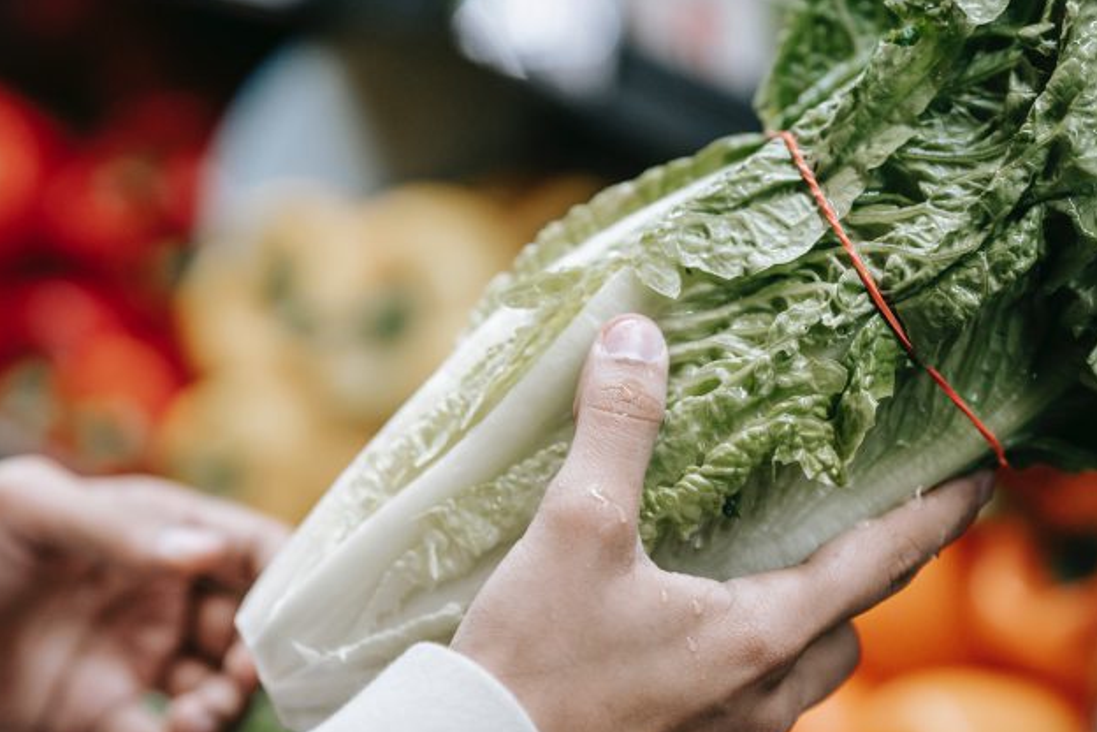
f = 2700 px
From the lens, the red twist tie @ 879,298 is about 23.2 inches away.
